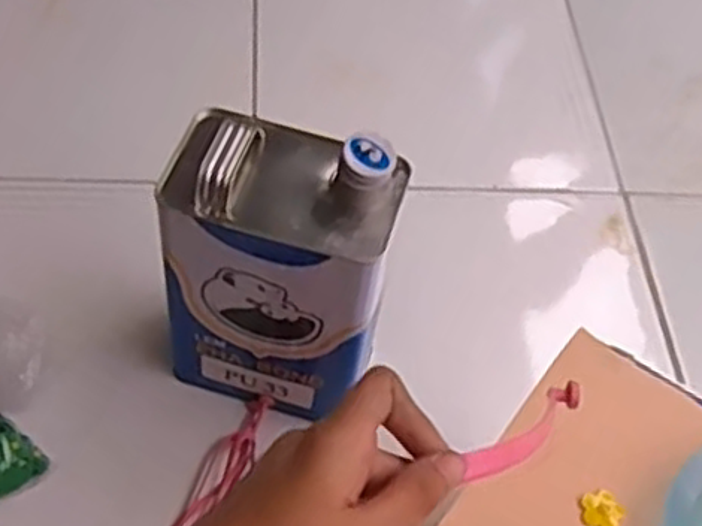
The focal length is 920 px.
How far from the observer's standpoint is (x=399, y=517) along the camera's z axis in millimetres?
299

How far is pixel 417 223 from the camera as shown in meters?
0.970

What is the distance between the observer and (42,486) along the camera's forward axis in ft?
2.449

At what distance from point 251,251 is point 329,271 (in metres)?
0.058

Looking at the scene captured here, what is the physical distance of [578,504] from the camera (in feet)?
1.703

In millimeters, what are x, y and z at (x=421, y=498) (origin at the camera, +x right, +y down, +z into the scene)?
(23, 79, 307)

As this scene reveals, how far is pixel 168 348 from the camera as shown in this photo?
802 mm

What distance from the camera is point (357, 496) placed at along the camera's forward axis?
0.299 metres

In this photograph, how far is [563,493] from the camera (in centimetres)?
52.2

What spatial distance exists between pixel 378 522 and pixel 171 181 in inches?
16.05

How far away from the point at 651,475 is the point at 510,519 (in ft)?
0.290

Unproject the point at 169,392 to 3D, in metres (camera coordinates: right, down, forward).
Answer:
(-0.161, 0.115, 0.805)

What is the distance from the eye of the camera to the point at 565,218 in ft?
3.175

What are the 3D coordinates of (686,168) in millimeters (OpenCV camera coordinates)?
(359, -101, 1027)

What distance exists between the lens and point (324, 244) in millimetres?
635
